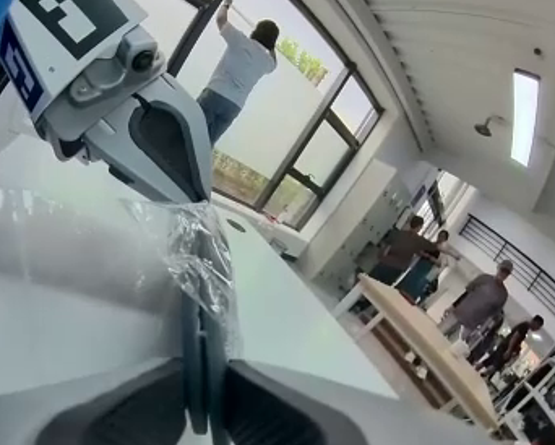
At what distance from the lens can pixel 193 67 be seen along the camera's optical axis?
5.988 feet

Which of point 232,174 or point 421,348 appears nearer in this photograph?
point 421,348

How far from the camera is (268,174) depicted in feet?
9.412

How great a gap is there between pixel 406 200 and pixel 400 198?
22.7cm

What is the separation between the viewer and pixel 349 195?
326.0cm

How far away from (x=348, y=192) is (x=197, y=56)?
237.5cm

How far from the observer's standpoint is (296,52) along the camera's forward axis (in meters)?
2.272

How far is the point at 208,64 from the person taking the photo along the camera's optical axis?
188.0 cm

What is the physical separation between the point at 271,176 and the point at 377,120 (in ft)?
5.476

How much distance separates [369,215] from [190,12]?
2846 millimetres

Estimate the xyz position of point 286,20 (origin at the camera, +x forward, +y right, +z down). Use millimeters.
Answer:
(2045, 197, -1920)

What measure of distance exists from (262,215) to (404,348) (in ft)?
8.449

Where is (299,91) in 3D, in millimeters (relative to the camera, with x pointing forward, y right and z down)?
(2521, 282, -1380)

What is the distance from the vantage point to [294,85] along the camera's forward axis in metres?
2.451

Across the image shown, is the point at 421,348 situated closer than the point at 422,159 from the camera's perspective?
Yes

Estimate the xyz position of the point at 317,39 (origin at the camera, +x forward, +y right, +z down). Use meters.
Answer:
(2.311, 0.507, -1.875)

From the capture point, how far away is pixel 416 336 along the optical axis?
46.12 inches

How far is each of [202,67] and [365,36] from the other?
1.638 meters

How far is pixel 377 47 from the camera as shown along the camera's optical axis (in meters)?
2.240

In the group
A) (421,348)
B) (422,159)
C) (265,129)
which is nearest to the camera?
(421,348)

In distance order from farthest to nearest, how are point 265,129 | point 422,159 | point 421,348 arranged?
1. point 422,159
2. point 265,129
3. point 421,348

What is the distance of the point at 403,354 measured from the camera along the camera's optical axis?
9.513 feet
